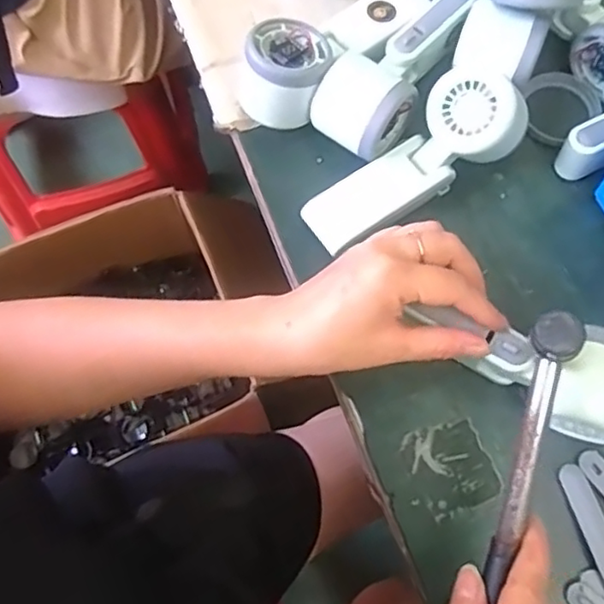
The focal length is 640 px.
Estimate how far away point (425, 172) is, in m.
0.387
